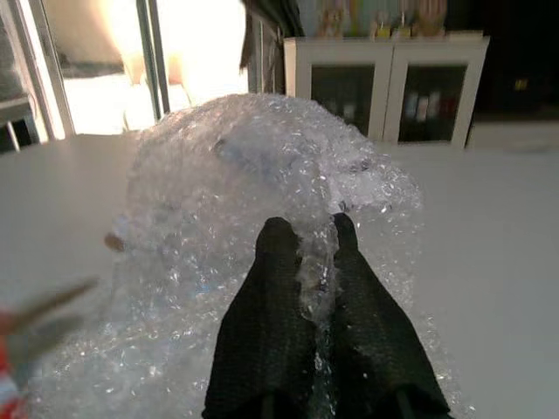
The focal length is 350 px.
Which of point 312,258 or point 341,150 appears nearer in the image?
point 312,258

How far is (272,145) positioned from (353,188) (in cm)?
3.2

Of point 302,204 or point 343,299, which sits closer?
point 343,299

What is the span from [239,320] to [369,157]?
0.087 meters

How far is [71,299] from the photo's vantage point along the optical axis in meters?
0.225

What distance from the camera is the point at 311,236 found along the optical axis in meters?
0.083

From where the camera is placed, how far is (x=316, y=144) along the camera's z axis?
12.4 cm

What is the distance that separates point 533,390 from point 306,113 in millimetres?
175

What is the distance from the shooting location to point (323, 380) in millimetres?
65

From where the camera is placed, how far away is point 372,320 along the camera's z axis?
6.3 cm

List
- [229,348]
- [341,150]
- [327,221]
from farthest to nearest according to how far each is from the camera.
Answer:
1. [341,150]
2. [327,221]
3. [229,348]

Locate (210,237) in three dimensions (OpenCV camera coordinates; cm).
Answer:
(-2.5, 1.1, 12.8)

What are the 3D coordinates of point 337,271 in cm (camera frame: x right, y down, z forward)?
(1.2, 1.3, 7.2)

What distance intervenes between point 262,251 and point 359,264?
0.021 meters

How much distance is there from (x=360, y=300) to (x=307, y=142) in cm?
6.8

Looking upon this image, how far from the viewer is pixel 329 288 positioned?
69 millimetres

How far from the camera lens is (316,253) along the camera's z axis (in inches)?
3.05

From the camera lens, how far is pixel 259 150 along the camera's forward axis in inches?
4.96

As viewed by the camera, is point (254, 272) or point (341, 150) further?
point (341, 150)

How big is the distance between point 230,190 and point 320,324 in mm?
73

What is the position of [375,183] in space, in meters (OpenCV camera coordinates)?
(0.035, -0.008, 0.128)

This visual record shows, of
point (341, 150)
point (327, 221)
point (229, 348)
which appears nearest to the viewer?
point (229, 348)

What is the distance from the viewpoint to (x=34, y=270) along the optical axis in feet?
0.867
